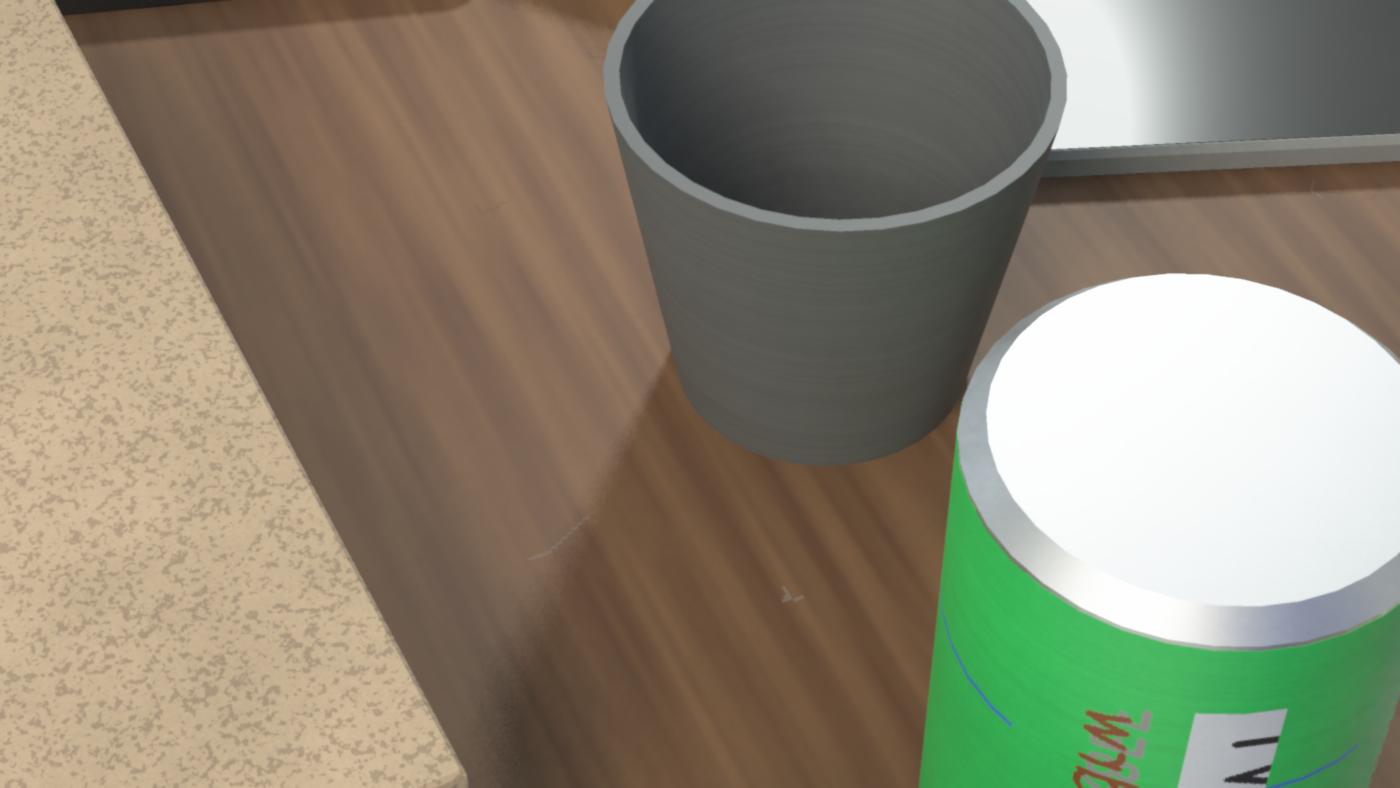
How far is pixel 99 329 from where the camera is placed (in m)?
0.471

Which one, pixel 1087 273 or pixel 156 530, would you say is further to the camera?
pixel 1087 273

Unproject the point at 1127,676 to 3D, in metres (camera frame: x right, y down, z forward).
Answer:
(0.061, 0.040, 0.364)

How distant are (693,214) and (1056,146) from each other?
13.8 cm

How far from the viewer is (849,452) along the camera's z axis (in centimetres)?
51.5

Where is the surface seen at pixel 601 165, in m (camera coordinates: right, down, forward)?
(-0.022, -0.052, 0.582)

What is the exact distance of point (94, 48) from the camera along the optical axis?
0.610m

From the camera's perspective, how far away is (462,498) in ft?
1.684

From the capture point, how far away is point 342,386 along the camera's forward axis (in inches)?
21.04

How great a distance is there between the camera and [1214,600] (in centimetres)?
35.5

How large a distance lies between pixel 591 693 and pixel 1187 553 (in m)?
0.153

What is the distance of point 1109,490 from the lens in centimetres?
36.9

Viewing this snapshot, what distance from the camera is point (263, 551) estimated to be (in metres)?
0.435

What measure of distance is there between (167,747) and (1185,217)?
0.884 ft

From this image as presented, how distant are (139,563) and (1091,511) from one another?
16.6 cm

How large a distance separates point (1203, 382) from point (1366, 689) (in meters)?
0.051

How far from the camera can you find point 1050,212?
57.1 centimetres

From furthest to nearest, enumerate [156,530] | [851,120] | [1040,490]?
1. [851,120]
2. [156,530]
3. [1040,490]

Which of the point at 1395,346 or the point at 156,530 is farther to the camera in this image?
the point at 1395,346

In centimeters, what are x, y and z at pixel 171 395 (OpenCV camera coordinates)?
(-9.5, 0.0, 46.0)

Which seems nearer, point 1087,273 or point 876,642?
point 876,642

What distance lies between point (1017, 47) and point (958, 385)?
0.070 metres

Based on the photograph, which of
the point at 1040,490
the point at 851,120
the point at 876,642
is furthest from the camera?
the point at 851,120
